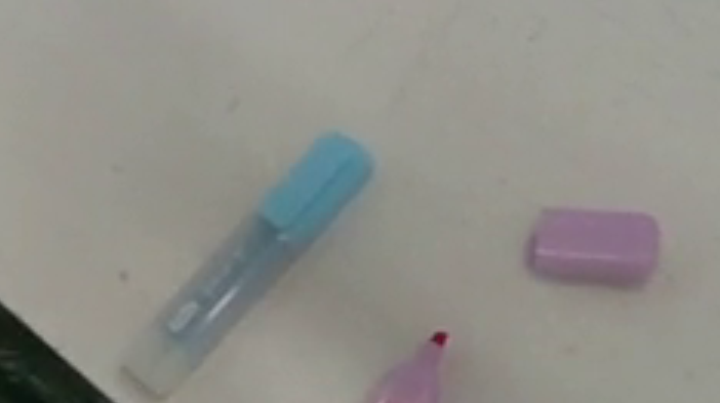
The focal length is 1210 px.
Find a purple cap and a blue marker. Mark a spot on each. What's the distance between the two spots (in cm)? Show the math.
Purple cap: at (580, 244), depth: about 41.2 cm
Blue marker: at (333, 167), depth: about 44.1 cm
Gap in the image plane: about 9.0 cm
Depth gap = 44.1 - 41.2 = 2.9 cm
Distance = sqrt(gap in the image plane^2 + depth gap^2) = sqrt(9.0^2 + 2.9^2) = 9.5 cm
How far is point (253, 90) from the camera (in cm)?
47.8
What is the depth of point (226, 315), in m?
0.439
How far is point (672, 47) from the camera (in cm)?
45.1
